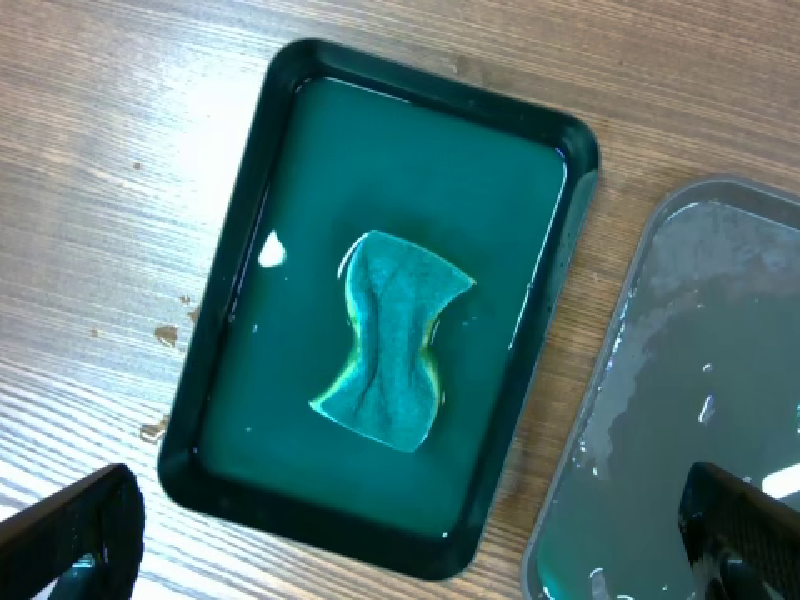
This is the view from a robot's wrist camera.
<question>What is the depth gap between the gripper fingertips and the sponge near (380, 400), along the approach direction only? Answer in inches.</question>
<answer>Around 7.2 inches to go.</answer>
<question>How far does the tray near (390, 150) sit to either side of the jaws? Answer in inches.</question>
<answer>Estimate: 0.6 inches left.</answer>
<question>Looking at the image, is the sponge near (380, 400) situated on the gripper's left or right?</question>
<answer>Left!</answer>
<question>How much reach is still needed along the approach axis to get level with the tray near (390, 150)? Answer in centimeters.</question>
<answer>Looks like 26.5 centimeters.</answer>
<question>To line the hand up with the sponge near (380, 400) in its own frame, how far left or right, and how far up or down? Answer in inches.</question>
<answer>It's 0.7 inches left and 4.5 inches down.</answer>
